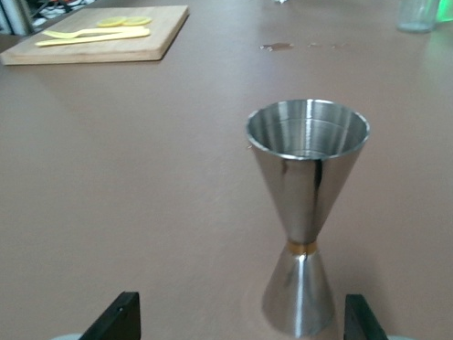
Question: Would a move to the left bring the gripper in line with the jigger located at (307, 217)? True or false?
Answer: false

